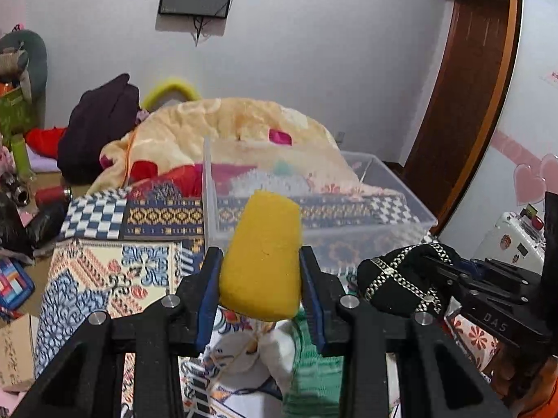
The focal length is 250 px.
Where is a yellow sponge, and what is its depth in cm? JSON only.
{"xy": [263, 253], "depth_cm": 10.8}
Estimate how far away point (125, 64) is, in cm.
120.5
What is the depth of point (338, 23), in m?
1.38
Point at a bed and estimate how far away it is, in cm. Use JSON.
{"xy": [105, 274], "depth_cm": 20.1}
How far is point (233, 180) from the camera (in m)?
0.33
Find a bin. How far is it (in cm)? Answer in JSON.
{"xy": [403, 205], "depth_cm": 29.7}
